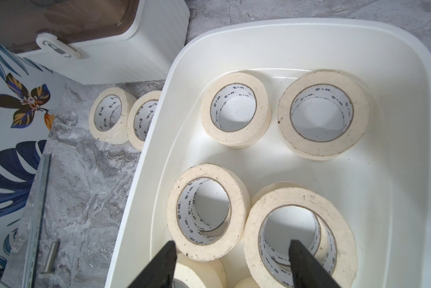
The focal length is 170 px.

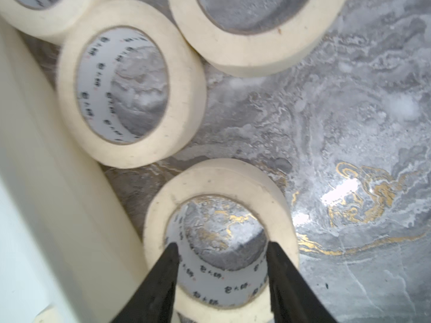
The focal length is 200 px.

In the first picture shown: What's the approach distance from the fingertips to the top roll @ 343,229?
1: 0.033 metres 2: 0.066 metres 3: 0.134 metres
2
